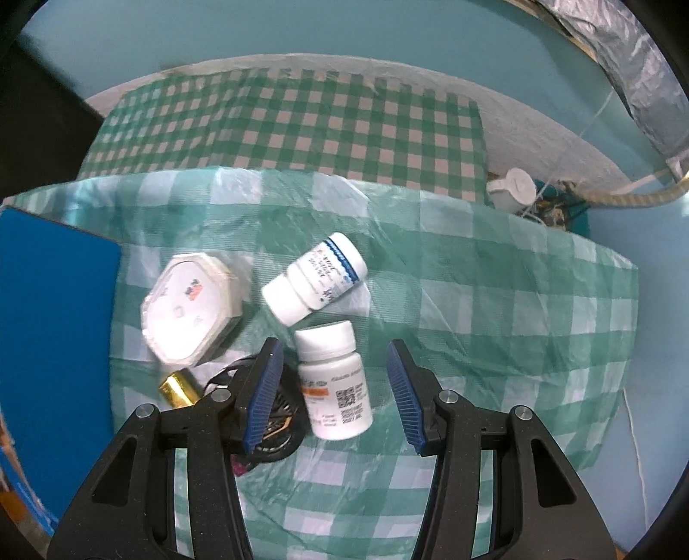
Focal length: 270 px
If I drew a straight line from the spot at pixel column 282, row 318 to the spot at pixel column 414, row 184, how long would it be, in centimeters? ~47.7 cm.
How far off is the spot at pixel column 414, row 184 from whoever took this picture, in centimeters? ~50.7 cm.
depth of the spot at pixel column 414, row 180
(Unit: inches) ~20.0 in.
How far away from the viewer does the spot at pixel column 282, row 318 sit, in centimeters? ~12.7 cm.
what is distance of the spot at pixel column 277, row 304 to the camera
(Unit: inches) ~5.0 in.
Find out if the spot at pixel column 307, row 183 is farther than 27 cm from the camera No.
